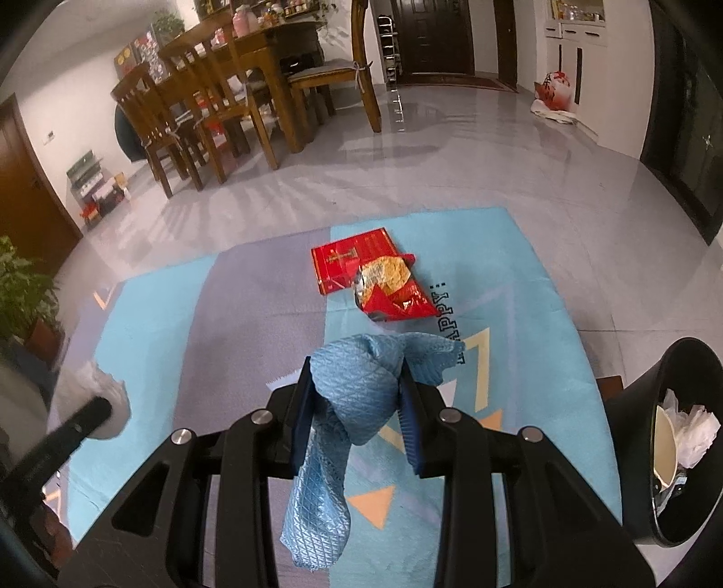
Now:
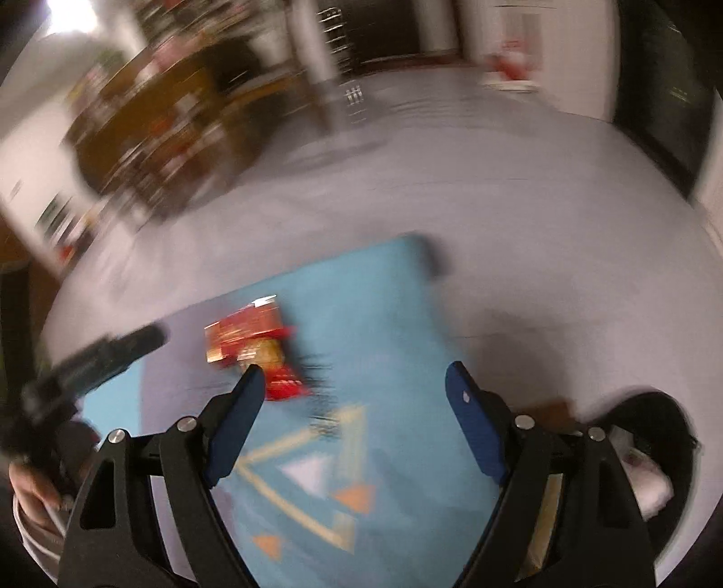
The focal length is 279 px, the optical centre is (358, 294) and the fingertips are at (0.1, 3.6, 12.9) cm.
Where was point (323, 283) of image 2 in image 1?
[429, 229]
